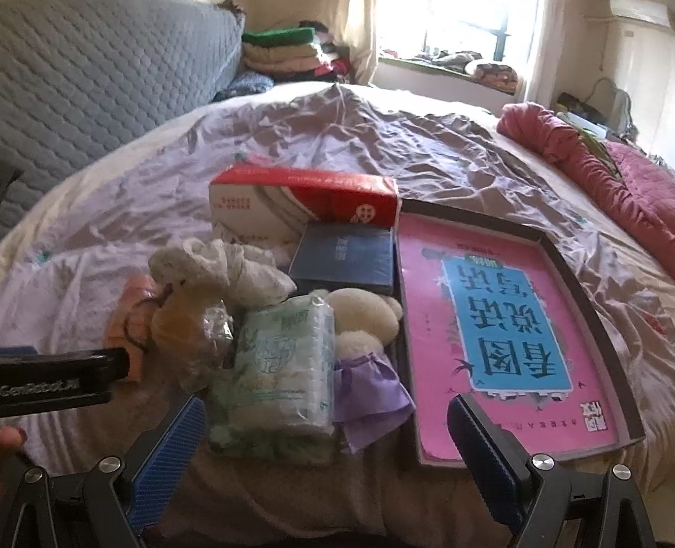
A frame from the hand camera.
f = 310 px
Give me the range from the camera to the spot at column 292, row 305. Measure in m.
0.186 meters.

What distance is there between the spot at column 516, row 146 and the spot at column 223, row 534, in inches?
50.9 inches.

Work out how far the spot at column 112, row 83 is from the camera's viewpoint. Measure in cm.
57.5 centimeters.

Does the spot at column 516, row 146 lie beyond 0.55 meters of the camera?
Yep.

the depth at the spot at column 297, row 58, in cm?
157.1 centimeters.

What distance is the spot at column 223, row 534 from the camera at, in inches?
5.2 inches.

